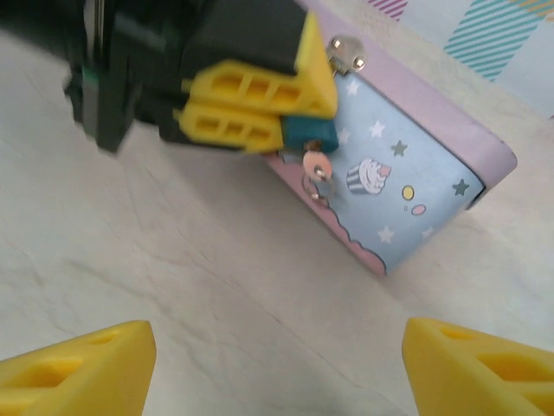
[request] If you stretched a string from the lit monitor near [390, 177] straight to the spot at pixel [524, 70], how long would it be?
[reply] I can't spot any lit monitor.
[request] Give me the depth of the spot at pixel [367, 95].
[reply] Approximately 6.1 inches.
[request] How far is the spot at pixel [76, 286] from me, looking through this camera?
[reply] Roughly 8.2 inches from the viewpoint.
